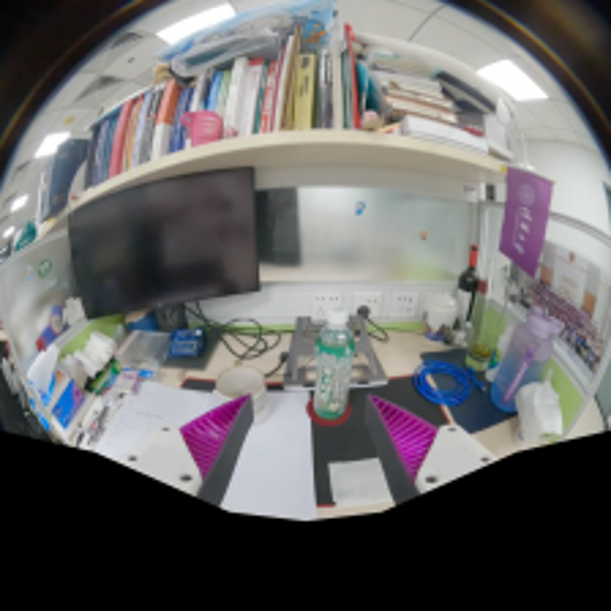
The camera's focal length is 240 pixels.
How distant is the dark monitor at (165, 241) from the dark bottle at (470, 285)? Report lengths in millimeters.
Roughly 813 millimeters.
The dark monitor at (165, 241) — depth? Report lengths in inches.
Roughly 19.2 inches.
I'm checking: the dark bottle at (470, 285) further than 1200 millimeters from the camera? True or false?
False.
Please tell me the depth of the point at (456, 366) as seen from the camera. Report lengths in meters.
Roughly 0.494 meters.
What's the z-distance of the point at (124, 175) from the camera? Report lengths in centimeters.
Roughly 32.4 centimeters.
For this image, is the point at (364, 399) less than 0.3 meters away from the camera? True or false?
False.
